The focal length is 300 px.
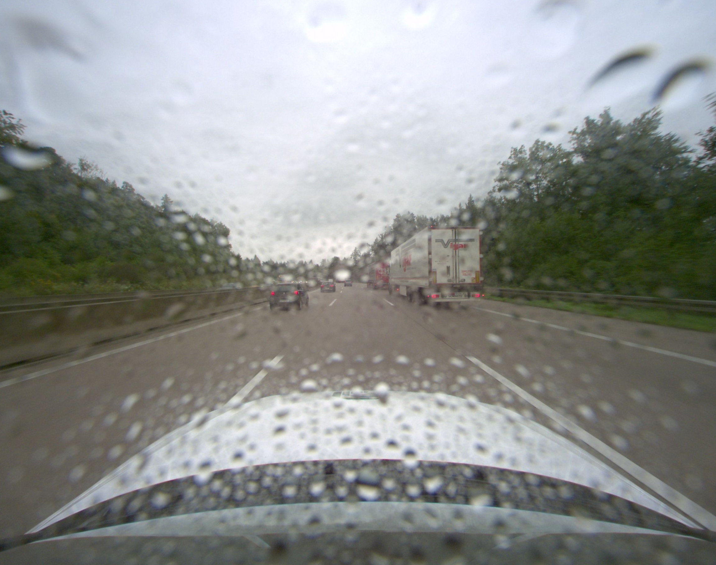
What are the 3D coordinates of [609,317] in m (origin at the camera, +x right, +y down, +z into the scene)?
(8.93, 1.21, 10.83)

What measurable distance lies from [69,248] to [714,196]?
8407 cm

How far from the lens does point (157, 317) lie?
33.1ft

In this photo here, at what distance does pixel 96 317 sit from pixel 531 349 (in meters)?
10.5

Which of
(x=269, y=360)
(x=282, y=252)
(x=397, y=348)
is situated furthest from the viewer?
(x=282, y=252)

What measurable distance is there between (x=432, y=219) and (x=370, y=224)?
2806cm

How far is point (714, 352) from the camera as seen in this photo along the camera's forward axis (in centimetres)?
590

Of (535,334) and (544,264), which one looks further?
(544,264)

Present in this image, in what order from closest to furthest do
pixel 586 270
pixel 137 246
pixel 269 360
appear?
pixel 269 360 < pixel 586 270 < pixel 137 246

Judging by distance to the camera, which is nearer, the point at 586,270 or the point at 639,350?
the point at 639,350

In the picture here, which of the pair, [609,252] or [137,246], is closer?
[609,252]

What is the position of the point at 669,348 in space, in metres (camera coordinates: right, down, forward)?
(6.34, 1.32, 6.26)

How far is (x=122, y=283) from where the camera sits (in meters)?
37.7

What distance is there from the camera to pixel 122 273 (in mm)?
37771

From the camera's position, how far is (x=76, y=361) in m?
5.83

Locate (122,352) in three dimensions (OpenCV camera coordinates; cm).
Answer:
(-526, 153, 662)

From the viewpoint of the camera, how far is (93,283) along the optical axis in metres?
36.5

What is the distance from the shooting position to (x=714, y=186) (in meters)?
27.2

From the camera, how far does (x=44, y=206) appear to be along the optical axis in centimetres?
6261

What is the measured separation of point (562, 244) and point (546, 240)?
2.45 metres

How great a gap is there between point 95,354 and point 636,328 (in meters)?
13.7

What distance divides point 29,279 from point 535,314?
4097 centimetres

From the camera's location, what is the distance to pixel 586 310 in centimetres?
1215
